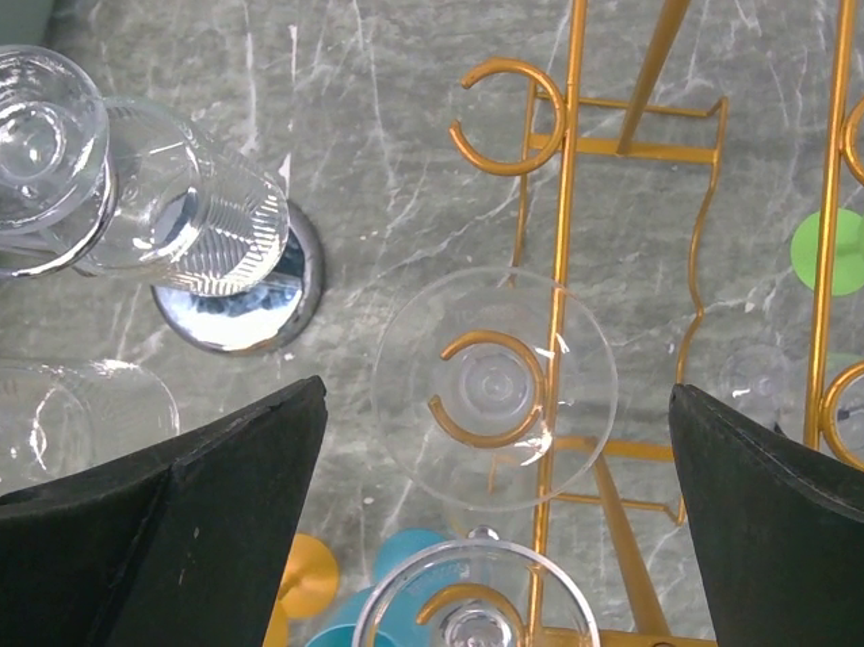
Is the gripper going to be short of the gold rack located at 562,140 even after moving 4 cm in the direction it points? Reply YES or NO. YES
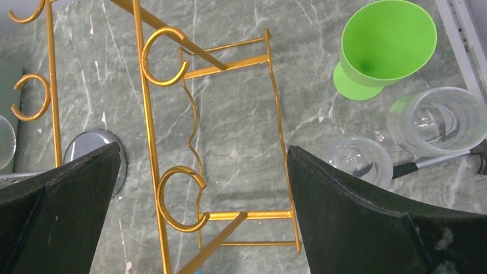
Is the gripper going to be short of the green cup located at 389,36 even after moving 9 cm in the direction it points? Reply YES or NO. YES
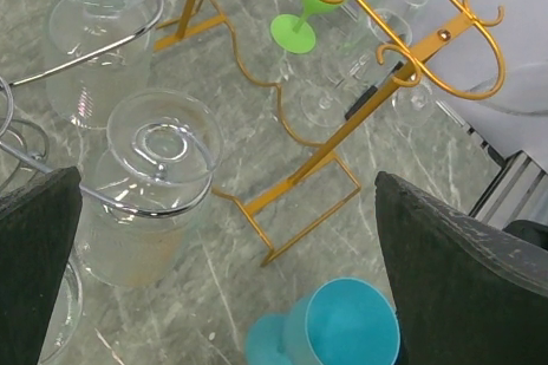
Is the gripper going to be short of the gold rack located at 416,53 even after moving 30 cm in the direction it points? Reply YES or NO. NO
